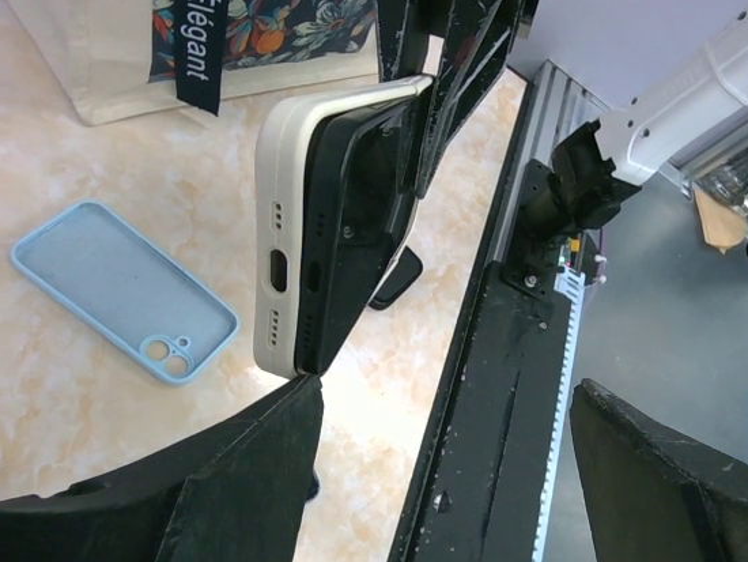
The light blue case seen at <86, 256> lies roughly 36.7 cm from the fingertips.
